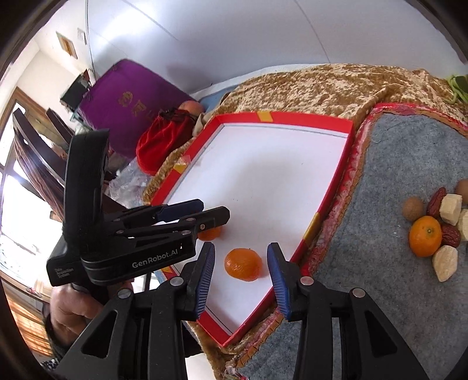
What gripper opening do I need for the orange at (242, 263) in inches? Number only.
1.3
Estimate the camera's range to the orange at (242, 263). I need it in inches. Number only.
5.5
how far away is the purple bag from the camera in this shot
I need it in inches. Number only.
13.9
